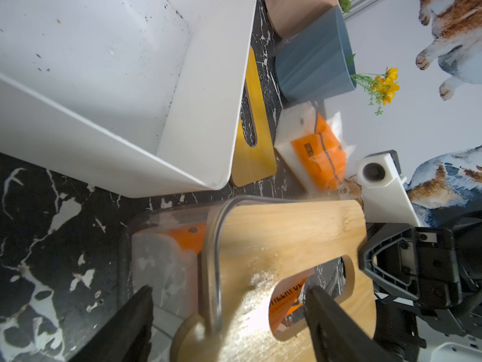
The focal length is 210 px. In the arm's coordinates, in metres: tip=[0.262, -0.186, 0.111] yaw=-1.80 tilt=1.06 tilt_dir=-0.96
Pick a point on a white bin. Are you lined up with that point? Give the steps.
White bin: at (66, 91)
Going straight down, the gripper lands at: (232, 296)
Gap right in the image ≈ -0.060 m
Gap up in the image ≈ 0.114 m
Image right, in the arm's axes = (cos(yaw), sin(yaw)) = (cos(-1.80), sin(-1.80)) = (-0.227, -0.974)
Image up, in the arm's axes = (-sin(yaw), cos(yaw)) = (0.974, -0.227)
Move = gap right · image right + gap up · image up = -0.060 · (-0.227, -0.974) + 0.114 · (0.974, -0.227) = (0.125, 0.033) m
Target = tip + move = (0.262, -0.186) + (0.125, 0.033) = (0.387, -0.153) m
Length of the move = √(0.125² + 0.033²) = 0.129 m
Lined up (within 0.02 m)? 0.129 ≥ 0.02, so no
